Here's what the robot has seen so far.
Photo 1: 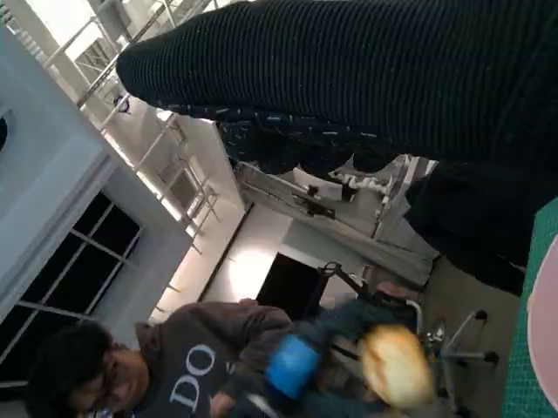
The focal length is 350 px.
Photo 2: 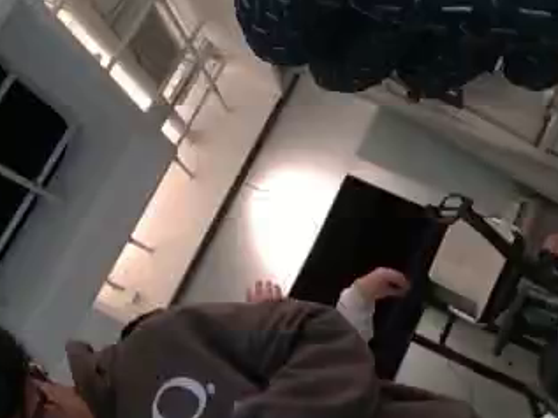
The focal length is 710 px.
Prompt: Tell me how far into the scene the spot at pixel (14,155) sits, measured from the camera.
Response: around 3.31 m

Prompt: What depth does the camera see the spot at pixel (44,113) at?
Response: around 3.37 m

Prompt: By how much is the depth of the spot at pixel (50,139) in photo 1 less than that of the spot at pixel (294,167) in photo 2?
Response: 2.77 m

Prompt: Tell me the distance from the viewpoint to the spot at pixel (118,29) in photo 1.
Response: around 2.25 m

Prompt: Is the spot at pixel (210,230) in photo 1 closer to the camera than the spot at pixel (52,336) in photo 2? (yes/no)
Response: no

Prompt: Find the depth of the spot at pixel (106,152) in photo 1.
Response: around 2.11 m

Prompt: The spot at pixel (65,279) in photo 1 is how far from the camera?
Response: around 2.82 m

